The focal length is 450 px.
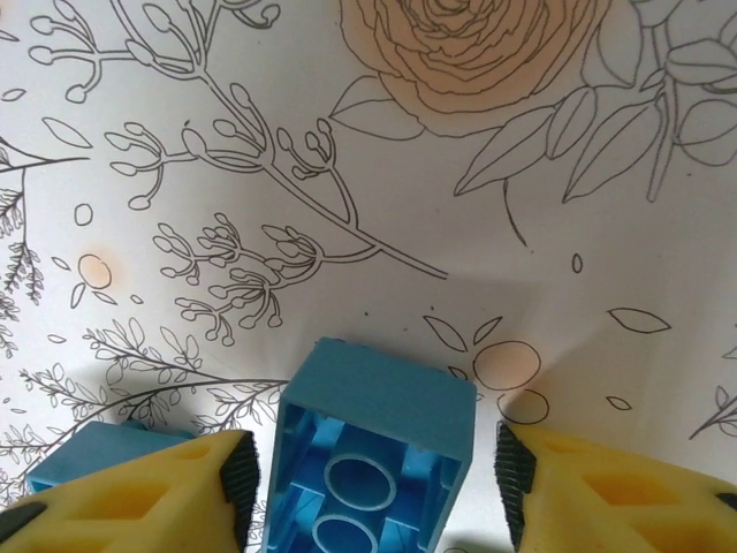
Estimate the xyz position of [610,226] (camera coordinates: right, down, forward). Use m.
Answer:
(0.039, -0.008, 0.072)

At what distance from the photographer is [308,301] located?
0.302 ft

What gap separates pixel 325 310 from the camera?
0.092 meters

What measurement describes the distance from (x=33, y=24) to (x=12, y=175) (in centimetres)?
3.4

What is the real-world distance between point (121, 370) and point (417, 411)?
0.083 meters

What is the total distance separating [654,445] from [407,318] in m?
0.053

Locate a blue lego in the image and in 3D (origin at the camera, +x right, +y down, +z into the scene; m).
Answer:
(371, 398), at (0.000, 0.020, 0.075)

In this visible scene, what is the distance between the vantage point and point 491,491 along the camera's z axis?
10.0 centimetres

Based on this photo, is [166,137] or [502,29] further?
[166,137]

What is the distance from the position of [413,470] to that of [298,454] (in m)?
0.025

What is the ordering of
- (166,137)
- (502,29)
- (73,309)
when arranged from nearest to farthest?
(502,29) → (166,137) → (73,309)

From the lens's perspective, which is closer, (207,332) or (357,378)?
(357,378)

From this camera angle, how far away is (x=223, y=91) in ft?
0.260

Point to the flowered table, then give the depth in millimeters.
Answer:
(347, 173), 80 millimeters

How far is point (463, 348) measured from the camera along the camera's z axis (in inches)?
3.44

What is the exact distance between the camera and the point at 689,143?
0.213 feet

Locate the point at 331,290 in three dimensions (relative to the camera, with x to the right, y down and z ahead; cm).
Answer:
(-0.8, 0.3, 9.0)

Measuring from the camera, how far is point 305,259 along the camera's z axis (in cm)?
8.9

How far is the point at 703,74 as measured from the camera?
0.202 feet
